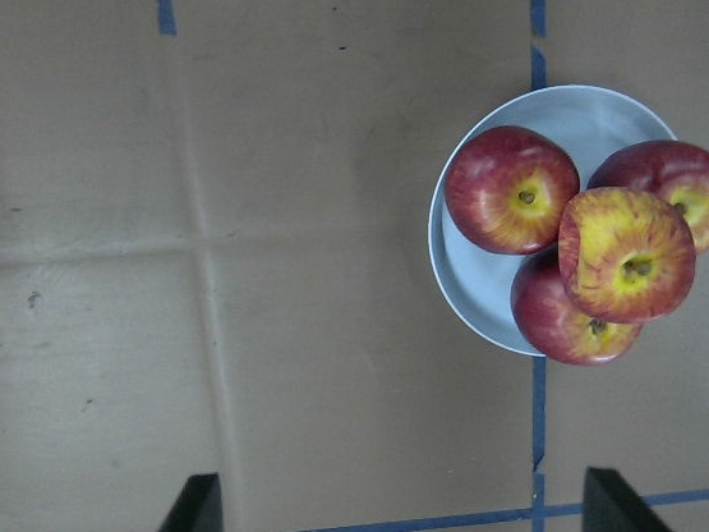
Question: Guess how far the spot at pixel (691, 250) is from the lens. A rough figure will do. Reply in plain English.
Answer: The spot at pixel (691, 250) is at a depth of 29 centimeters.

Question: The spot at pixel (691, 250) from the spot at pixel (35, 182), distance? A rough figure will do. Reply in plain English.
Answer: A straight line from the spot at pixel (691, 250) to the spot at pixel (35, 182) would be 39 centimeters long.

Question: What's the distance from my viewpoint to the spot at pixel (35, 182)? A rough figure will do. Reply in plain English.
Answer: The estimated depth of the spot at pixel (35, 182) from the camera is 39 centimeters.

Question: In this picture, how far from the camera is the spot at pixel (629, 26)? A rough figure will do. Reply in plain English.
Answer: From the viewpoint of this photo, the spot at pixel (629, 26) is 39 centimeters away.

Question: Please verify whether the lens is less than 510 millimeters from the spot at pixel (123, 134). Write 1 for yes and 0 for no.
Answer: 1

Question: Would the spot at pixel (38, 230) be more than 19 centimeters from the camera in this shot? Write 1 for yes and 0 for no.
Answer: 1

